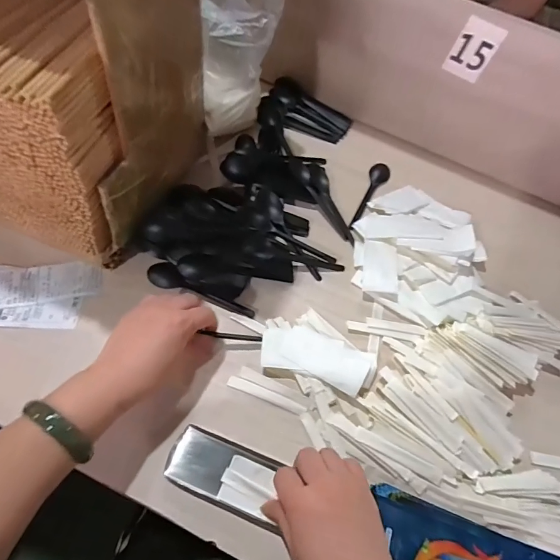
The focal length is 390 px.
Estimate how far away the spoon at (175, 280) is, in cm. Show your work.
Opposite edges: (146, 275), (254, 312)
Actual span across the line of sight ≈ 14.0 cm
Span in the image = √((254 - 146)² + (312 - 275)²) = 114 px
Depth = focal length × actual span / span in the image = 390 × 14.0 / 114 = 47.9 cm
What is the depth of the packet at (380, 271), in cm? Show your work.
Opposite edges: (379, 241), (379, 293)
Actual span across the line of sight ≈ 6.9 cm
Span in the image = 293 - 241 = 52 px
Depth = focal length × actual span / span in the image = 390 × 6.9 / 52 = 51.8 cm
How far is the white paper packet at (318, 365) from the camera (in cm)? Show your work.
Opposite edges: (262, 336), (371, 372)
Actual span across the line of sight ≈ 13.2 cm
Span in the image = √((371 - 262)² + (372 - 336)²) = 115 px
Depth = focal length × actual span / span in the image = 390 × 13.2 / 115 = 44.8 cm
